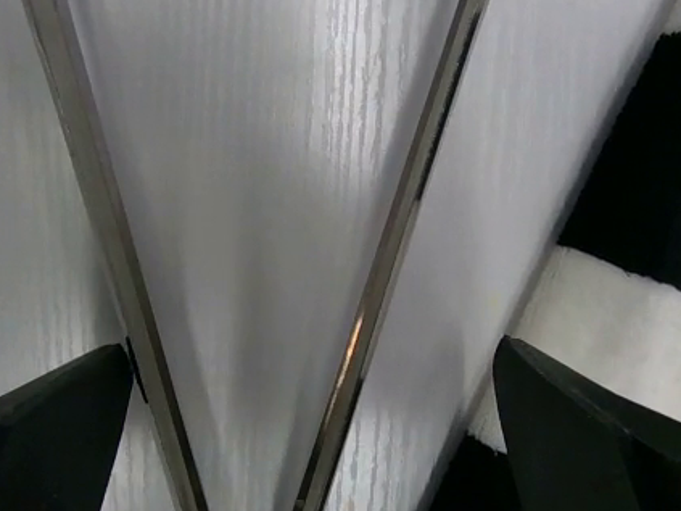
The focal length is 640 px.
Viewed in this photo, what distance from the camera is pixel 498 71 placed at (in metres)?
0.162

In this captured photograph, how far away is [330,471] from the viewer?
6.75 inches

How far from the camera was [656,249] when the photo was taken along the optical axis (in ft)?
0.531

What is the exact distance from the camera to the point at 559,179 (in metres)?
0.167

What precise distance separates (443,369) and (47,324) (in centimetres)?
10.3

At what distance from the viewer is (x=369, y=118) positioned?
160mm

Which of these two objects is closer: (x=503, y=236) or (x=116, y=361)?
(x=116, y=361)

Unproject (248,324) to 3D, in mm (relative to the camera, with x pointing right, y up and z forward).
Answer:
(-24, -18, 164)

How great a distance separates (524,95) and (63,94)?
0.113 metres

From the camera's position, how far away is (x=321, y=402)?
0.169m

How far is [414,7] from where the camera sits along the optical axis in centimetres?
15.8

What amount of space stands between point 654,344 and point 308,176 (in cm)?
10.0

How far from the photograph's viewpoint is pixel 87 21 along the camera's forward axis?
15.1cm

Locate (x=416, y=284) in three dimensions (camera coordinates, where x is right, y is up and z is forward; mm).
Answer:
(20, -8, 167)

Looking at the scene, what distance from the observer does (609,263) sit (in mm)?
163

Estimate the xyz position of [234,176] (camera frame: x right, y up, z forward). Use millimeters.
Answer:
(-26, 20, 159)

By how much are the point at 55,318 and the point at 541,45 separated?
0.141 meters

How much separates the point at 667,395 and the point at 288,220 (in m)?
0.111

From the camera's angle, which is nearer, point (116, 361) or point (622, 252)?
point (116, 361)
